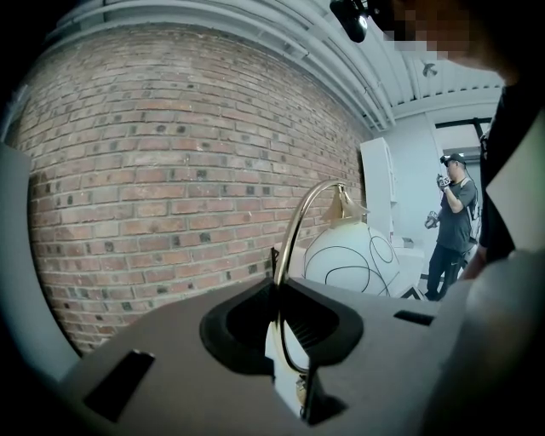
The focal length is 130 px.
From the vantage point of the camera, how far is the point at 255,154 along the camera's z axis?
544mm

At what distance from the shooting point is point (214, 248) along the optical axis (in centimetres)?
46.0

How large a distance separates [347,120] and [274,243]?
1521 mm

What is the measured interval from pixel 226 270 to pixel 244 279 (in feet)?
0.321

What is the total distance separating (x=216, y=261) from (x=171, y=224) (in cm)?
21.6

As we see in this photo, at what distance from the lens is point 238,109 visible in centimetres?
48.1

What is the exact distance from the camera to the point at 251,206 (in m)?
0.543

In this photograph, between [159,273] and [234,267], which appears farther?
[234,267]

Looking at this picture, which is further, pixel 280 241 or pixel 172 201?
pixel 280 241

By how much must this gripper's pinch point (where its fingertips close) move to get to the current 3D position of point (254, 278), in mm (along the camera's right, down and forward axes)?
(-100, 231, 446)

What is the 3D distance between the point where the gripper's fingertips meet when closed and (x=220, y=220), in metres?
0.423

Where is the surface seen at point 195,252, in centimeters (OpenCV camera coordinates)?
(-28.9, 13.2, 42.1)

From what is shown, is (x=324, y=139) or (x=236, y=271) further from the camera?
(x=324, y=139)

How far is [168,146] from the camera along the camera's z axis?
1.144ft

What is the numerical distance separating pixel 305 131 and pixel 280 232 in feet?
2.133

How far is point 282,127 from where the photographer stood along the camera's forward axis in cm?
62.3

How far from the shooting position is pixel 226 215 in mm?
486

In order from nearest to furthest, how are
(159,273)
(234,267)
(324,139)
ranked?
1. (159,273)
2. (234,267)
3. (324,139)

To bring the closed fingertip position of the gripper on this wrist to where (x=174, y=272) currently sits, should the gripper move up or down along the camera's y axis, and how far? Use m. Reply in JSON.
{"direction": "down", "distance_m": 0.148}

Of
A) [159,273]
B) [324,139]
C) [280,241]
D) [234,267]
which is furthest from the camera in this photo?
[324,139]

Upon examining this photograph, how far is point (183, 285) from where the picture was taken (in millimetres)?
391

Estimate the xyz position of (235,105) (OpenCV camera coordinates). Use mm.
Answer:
(-179, -519, 472)

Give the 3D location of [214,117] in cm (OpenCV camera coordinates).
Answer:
(-25.0, -41.7, 42.8)

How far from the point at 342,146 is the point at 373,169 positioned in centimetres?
41.3

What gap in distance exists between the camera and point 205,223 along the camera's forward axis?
44.1 cm

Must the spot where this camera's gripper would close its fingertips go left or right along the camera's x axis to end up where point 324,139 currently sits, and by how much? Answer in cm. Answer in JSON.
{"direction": "right", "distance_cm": 36.3}

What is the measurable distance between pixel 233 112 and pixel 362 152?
4.319 feet
